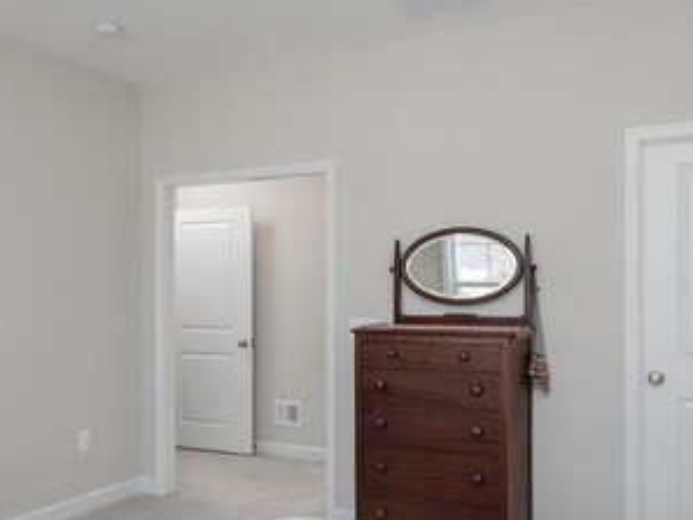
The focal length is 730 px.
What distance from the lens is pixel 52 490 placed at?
13.0 feet

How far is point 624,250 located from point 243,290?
308cm

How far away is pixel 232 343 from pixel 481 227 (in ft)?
8.80

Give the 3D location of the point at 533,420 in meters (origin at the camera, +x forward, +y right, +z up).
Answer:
(3.48, 0.88, -0.77)

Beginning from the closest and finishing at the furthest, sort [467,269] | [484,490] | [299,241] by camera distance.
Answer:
[484,490], [467,269], [299,241]

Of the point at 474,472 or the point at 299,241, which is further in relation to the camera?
the point at 299,241

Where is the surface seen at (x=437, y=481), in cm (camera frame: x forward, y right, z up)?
(311, 38, -95)

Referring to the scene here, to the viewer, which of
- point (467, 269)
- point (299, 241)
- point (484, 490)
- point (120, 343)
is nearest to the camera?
point (484, 490)

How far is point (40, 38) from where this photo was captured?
12.3 ft

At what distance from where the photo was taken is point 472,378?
10.1 ft

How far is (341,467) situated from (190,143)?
214cm

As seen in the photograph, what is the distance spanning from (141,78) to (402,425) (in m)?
2.72

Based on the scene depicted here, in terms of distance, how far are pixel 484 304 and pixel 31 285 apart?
7.86 feet

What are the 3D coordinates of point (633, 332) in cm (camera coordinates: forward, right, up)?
(331, 128, -33)

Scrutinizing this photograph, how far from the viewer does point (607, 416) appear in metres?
3.35

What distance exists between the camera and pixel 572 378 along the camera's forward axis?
342 cm

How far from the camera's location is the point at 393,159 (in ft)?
12.7

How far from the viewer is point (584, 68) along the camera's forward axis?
11.2 feet

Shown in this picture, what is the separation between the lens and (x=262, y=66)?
4.22m

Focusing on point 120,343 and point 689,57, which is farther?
point 120,343

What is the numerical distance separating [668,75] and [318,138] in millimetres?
1755

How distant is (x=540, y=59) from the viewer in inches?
139
